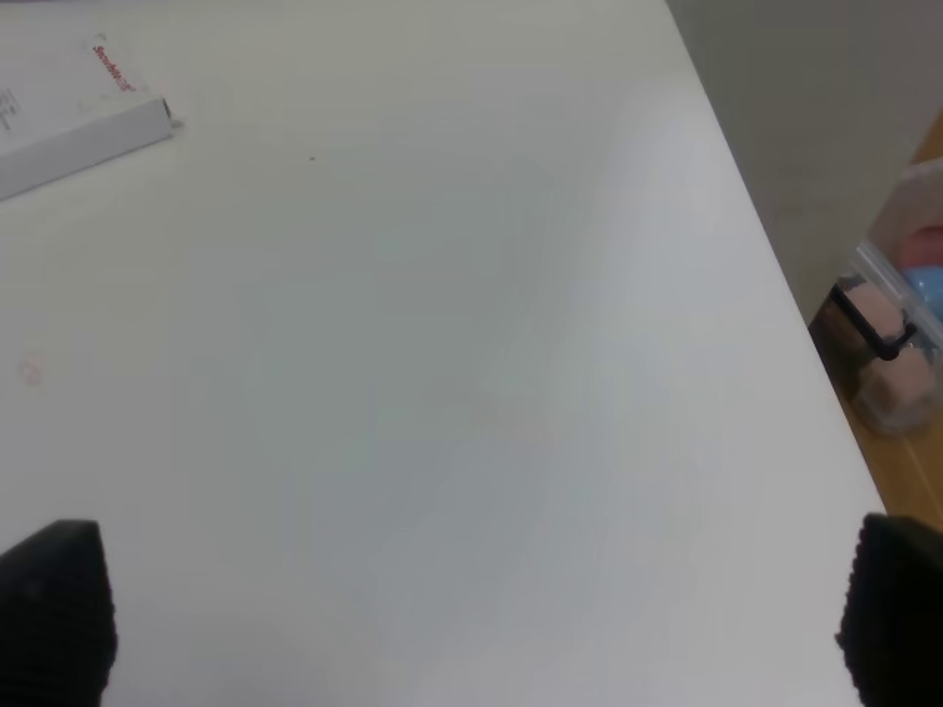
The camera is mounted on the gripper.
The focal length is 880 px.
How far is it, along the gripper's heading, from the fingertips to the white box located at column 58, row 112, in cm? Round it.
approx. 35 cm
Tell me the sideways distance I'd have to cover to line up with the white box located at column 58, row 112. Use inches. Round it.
left by 8 in
